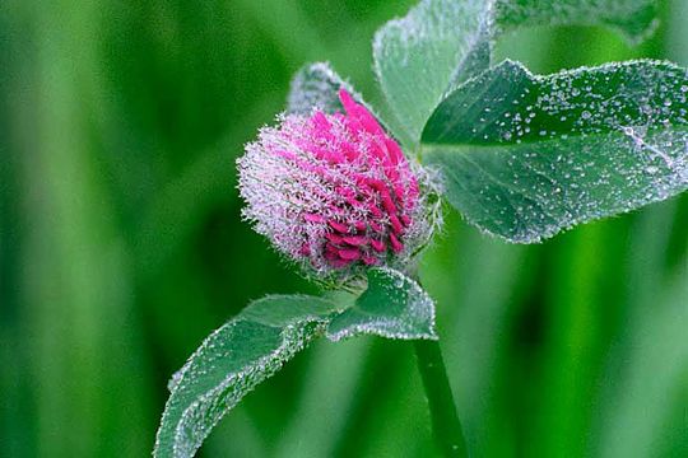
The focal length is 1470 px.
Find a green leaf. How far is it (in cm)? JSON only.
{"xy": [562, 145], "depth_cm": 16.8}
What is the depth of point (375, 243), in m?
0.169
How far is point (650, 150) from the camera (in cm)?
15.9
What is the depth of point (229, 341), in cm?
16.8
